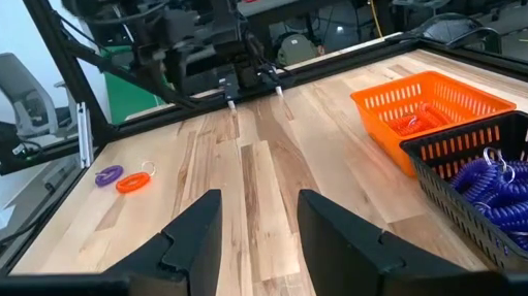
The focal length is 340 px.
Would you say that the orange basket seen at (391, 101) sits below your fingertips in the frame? No.
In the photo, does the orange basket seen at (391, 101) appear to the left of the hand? No.
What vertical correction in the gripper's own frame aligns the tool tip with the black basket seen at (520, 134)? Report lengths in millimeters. Down: 41 millimeters.
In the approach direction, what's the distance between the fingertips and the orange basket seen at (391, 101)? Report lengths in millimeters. 344 millimeters.
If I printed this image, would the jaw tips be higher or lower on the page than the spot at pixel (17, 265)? Higher.
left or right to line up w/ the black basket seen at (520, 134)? Right.
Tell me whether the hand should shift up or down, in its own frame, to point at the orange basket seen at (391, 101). Down.
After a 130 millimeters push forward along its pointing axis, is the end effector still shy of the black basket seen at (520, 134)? Yes.
